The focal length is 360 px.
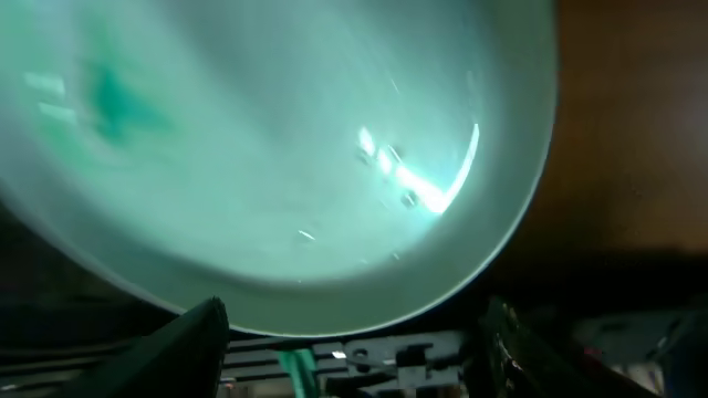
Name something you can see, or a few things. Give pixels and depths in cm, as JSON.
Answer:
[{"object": "plate", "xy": [277, 166], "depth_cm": 14.1}]

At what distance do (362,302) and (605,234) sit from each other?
12.4 cm

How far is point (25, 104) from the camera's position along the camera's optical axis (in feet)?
0.402

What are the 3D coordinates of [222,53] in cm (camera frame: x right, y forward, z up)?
(-4.2, 11.6, 4.7)

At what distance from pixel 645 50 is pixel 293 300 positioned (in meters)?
0.172

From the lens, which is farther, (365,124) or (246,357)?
(246,357)

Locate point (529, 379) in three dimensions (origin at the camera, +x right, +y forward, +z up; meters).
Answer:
(0.033, 0.067, -0.034)

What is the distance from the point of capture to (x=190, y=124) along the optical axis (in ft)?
0.425

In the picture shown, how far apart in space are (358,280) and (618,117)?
0.127 metres

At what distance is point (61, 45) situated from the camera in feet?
0.369

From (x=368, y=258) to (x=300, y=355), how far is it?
0.288 ft

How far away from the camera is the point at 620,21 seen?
0.117 metres

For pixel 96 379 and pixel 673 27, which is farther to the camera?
pixel 673 27

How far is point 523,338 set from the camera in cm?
7.3

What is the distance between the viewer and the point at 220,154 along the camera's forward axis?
137 mm

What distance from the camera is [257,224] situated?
157 mm

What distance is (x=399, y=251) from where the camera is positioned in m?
0.163

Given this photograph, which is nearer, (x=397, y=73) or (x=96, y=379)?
(x=96, y=379)
